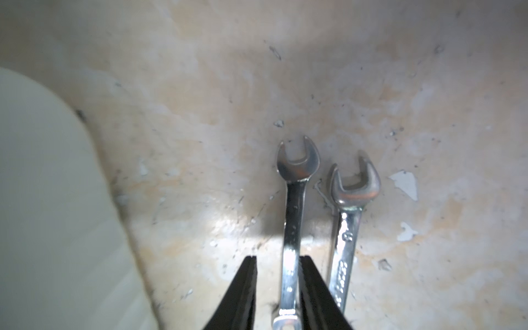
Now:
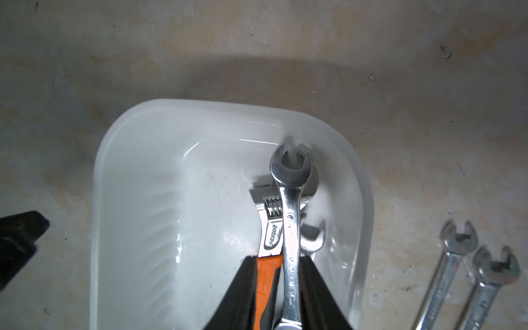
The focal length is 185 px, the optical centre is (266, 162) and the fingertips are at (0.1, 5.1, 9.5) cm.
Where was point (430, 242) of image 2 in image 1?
[266, 176]
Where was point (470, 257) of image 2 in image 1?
[322, 181]
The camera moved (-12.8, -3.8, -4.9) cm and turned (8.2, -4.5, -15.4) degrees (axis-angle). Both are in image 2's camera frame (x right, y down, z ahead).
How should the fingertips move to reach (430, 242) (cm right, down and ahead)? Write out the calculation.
Same point in image 1: (266, 176)
Lens distortion: small
Without the rotation = (266, 176) rotated by (-8.2, 4.5, 15.4) degrees = (273, 204)
Disparity in x = 273 - 430 = -157 px
Pixels from centre = 273 - 266 = 7 px
Depth = (focal length · move right - pixels from centre · move ahead) / disparity = (185 · (-12.8) - 7 · (-4.9)) / (-157) = (-2368 - (-34.3)) / (-157) = -2333.7 / (-157) = 14.9 cm
Right of the camera ≈ 13.2 cm
Down from the camera ≈ 6.0 cm
Offset = (right, down, depth) - fingertips = (13.2, 6.0, 14.9) - (0.1, 5.1, 9.5) = (13.1, 0.9, 5.4) cm
If I closed now, would that point be between the fingertips? no
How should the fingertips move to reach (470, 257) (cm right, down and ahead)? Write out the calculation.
Same point in image 1: (322, 181)
Lens distortion: small
Without the rotation = (322, 181) rotated by (-8.2, 4.5, 15.4) degrees = (329, 226)
Disparity in x = 329 - 470 = -141 px
Pixels from centre = 329 - 266 = 63 px
Depth = (focal length · move right - pixels from centre · move ahead) / disparity = (185 · (-12.8) - 63 · (-4.9)) / (-141) = (-2368 - (-308.7)) / (-141) = -2059.3 / (-141) = 14.6 cm
Right of the camera ≈ 16.1 cm
Down from the camera ≈ 7.0 cm
Offset = (right, down, depth) - fingertips = (16.1, 7.0, 14.6) - (0.1, 5.1, 9.5) = (16.0, 1.9, 5.1) cm
If I closed now, would that point be between the fingertips? no
